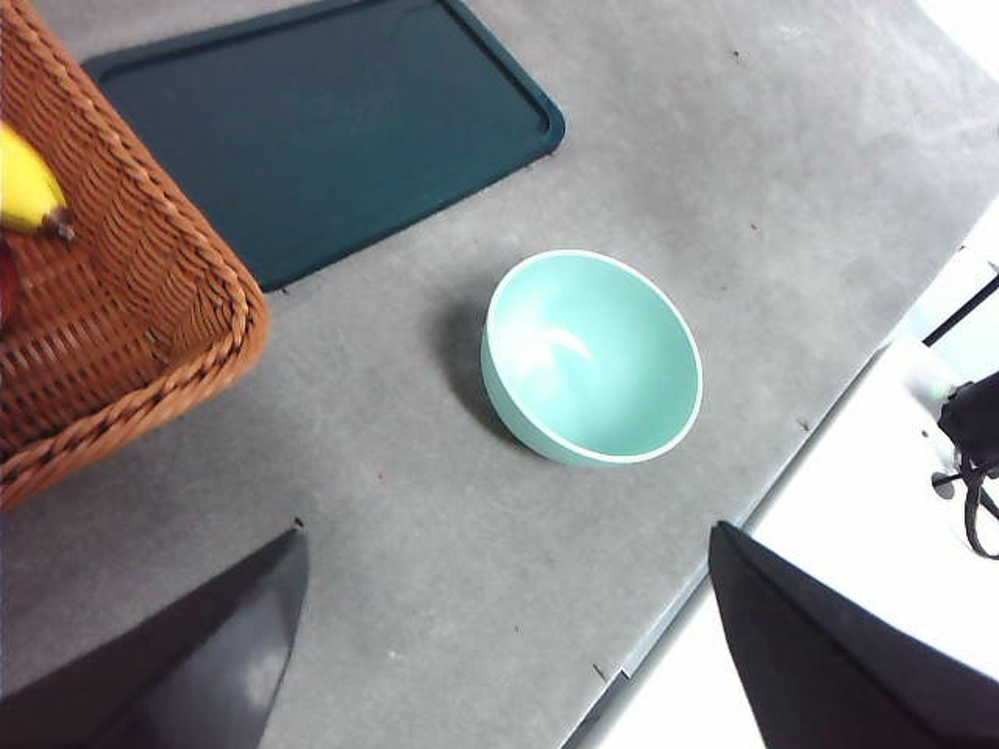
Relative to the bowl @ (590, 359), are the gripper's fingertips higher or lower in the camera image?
lower
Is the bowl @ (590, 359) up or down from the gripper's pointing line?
down
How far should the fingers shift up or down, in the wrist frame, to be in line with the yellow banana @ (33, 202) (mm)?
up by 35 millimeters
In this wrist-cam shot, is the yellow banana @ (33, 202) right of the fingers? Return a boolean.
false
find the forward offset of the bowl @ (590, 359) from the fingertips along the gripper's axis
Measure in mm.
~290 millimeters
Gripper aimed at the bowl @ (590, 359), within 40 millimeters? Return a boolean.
false
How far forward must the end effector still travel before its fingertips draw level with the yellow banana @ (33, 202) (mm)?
~194 millimeters
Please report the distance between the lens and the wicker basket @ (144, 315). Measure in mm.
~322 millimeters
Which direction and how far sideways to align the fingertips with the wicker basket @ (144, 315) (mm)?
left by 167 millimeters
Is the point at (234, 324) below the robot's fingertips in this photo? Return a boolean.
false
